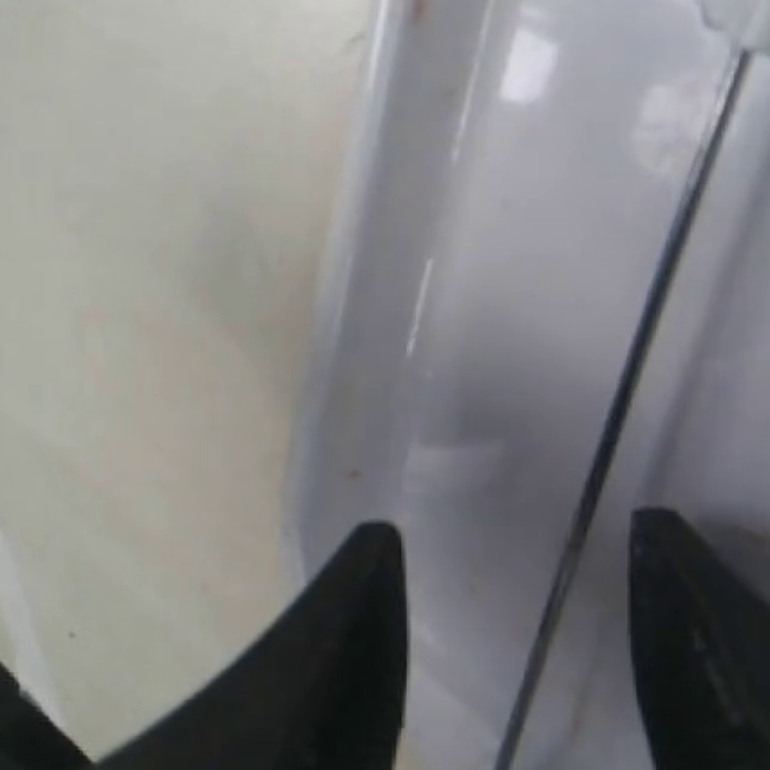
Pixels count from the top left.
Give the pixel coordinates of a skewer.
(620, 400)
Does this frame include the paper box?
no
